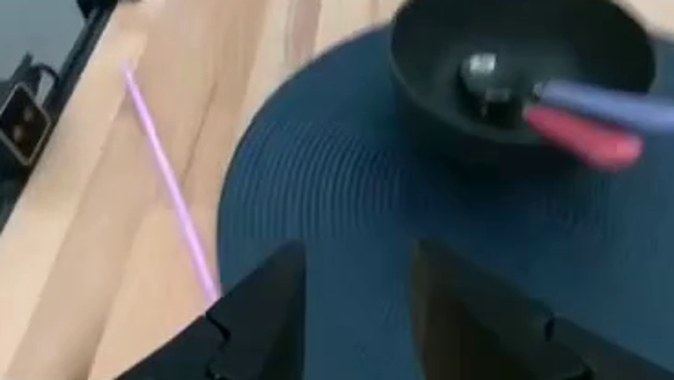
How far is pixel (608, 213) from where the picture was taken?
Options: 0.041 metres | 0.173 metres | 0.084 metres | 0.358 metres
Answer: 0.358 metres
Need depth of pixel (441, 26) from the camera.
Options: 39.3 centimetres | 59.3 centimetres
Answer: 39.3 centimetres
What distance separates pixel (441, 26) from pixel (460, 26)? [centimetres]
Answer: 1.5 centimetres
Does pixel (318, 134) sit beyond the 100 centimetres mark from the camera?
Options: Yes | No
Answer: No
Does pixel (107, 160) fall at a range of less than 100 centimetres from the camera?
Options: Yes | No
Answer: Yes
